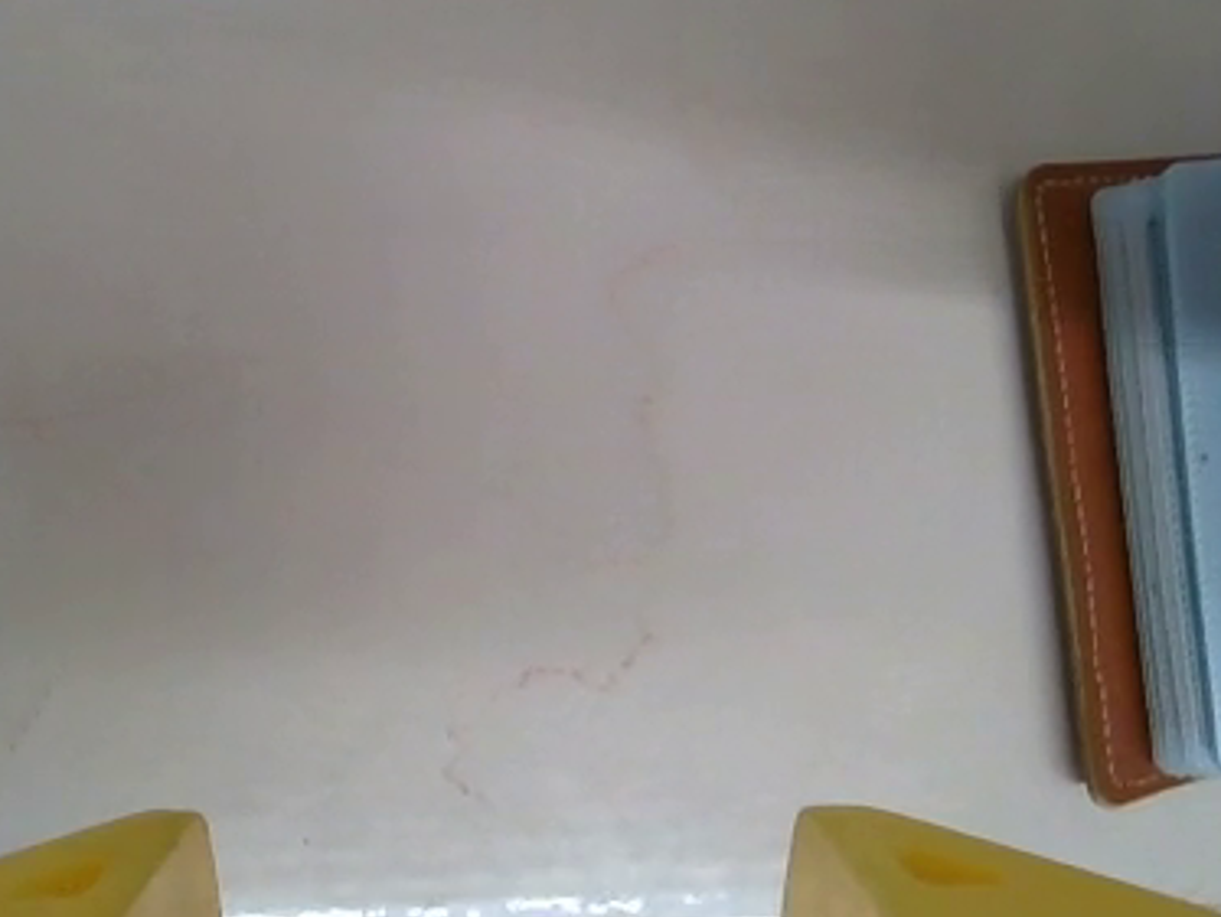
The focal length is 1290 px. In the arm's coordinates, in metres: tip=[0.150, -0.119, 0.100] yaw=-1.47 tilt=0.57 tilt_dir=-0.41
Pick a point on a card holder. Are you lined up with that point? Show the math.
Card holder: at (1078, 376)
Spot straight below the gripper: (308, 673)
Error right in the picture ≈ 0.122 m
Error up in the picture ≈ 0.040 m
Picture right, in the arm's axes = (cos(yaw), sin(yaw)) = (cos(-1.47), sin(-1.47)) = (0.101, -0.995)
Picture up, in the arm's axes = (-sin(yaw), cos(yaw)) = (0.995, 0.101)
Move = error right × picture right + error up × picture up = 0.122 × (0.101, -0.995) + 0.040 × (0.995, 0.101) = (0.052, -0.117) m
Goal = tip + move = (0.150, -0.119) + (0.052, -0.117) = (0.202, -0.236) m
Length of the move = √(0.052² + (-0.117)²) = 0.128 m
Lined up (within 0.02 m)? 0.128 ≥ 0.02, so no
